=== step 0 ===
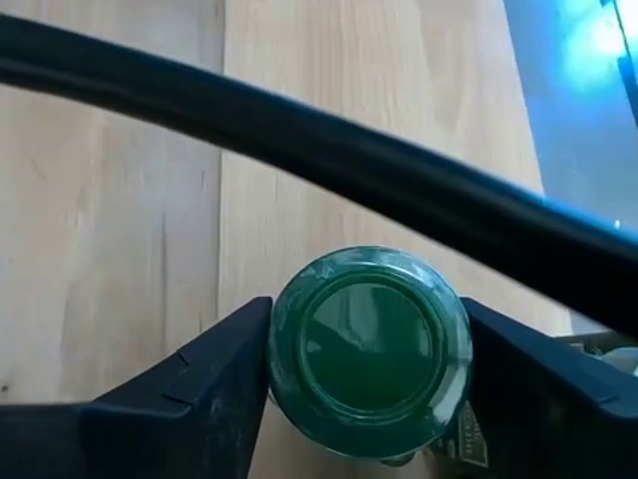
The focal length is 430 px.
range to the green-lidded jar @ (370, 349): 8.7 cm.
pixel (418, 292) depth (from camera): 8.9 cm.
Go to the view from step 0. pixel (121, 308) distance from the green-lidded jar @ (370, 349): 17.6 cm.
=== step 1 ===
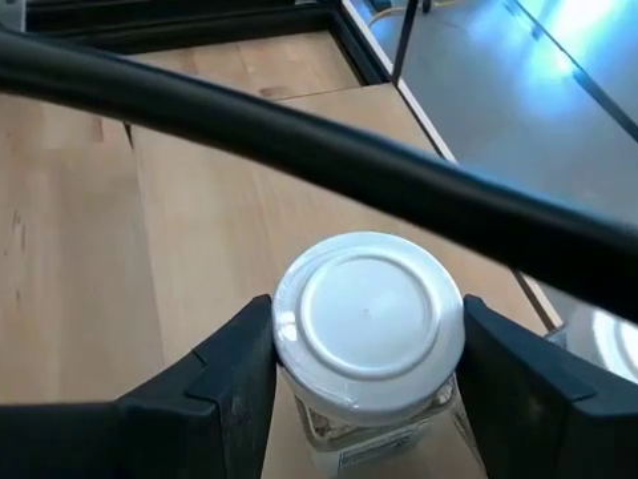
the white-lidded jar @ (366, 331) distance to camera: 9.1 cm.
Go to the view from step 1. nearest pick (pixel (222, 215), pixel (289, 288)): Pixel (289, 288).
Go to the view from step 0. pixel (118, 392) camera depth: 6.1 cm.
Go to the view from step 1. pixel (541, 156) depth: 162.2 cm.
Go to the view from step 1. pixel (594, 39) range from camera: 207.9 cm.
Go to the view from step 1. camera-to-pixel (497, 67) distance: 193.0 cm.
